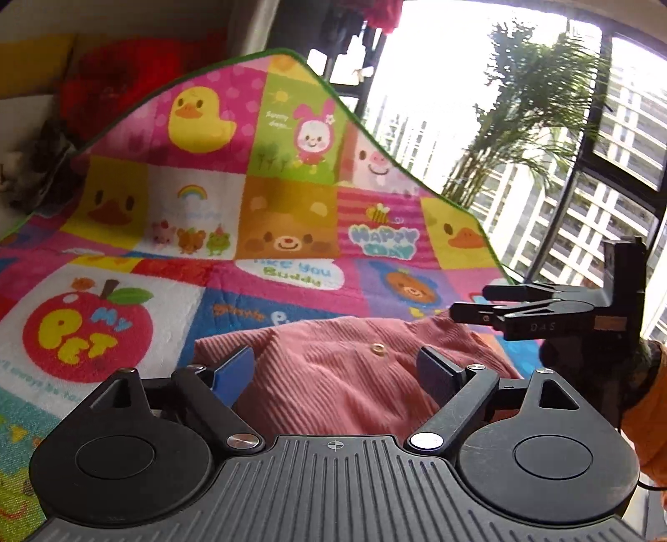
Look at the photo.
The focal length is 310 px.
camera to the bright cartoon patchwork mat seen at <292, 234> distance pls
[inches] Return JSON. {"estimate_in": 23.3}
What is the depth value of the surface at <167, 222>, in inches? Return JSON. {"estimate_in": 20.3}
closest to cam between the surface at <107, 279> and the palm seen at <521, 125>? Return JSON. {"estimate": "surface at <107, 279>"}
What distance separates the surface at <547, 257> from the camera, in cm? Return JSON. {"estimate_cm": 175.5}
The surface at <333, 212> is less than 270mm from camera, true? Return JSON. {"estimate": false}
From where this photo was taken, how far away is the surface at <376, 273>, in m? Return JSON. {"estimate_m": 0.481}
